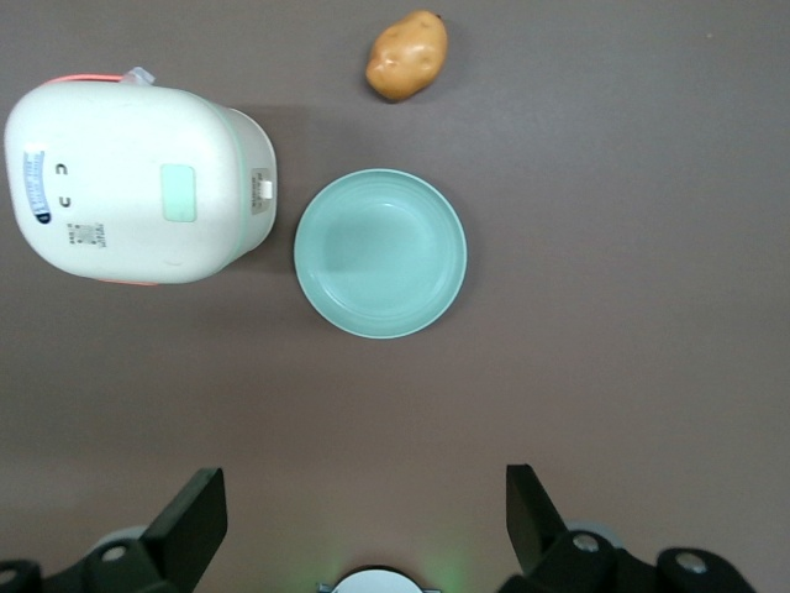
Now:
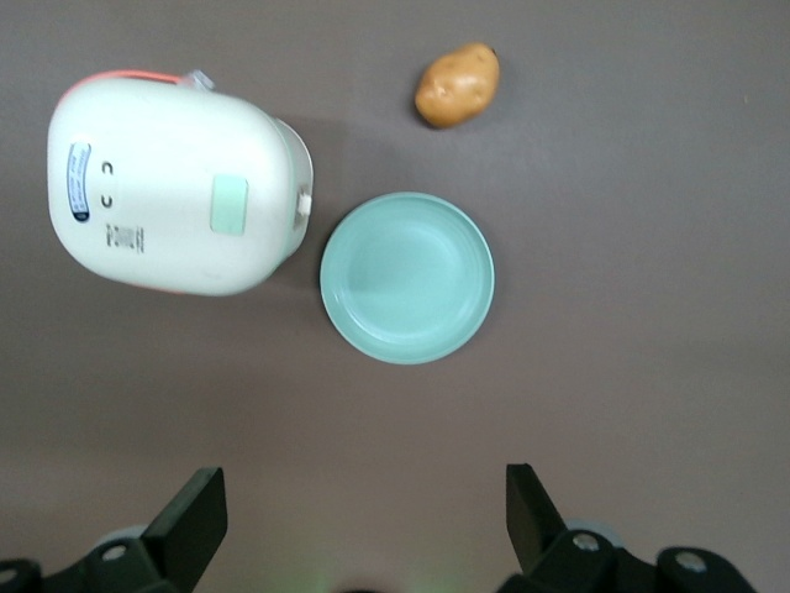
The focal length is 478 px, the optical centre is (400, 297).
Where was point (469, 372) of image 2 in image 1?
[453, 342]
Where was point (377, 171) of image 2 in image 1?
[339, 150]
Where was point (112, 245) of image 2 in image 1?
[76, 243]
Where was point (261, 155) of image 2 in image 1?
[203, 142]
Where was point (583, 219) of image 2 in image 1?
[551, 178]
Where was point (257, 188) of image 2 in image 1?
[203, 174]
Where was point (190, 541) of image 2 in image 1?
on the gripper
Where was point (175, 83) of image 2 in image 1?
[118, 81]
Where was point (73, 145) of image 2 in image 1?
[26, 151]
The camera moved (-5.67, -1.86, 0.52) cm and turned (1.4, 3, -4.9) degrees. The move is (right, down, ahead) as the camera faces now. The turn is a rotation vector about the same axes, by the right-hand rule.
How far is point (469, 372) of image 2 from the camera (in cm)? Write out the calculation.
Match in image 1: (453, 342)
Lens distortion: small
Corrected for the turn = (453, 342) rotated by (-1.4, -3, 4.9) degrees = (423, 357)
Disparity in x = 423 - 469 = -46 px
Pixels from centre = 423 - 400 = 23 px
Depth = (focal length · move right - pixels from centre · move ahead) / disparity = (478 · (-5.67) - 23 · 0.52) / (-46) = (-2710.26 - 11.96) / (-46) = -2722.22 / (-46) = 59.2 cm
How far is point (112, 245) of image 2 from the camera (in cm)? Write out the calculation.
Match in image 1: (76, 243)
Lens distortion: small
Corrected for the turn = (76, 243) rotated by (-1.4, -3, 4.9) degrees = (45, 223)
Disparity in x = 45 - 112 = -67 px
Pixels from centre = 45 - 400 = -355 px
Depth = (focal length · move right - pixels from centre · move ahead) / disparity = (478 · (-5.67) - (-355) · 0.52) / (-67) = (-2710.26 - (-184.6)) / (-67) = -2525.66 / (-67) = 37.7 cm
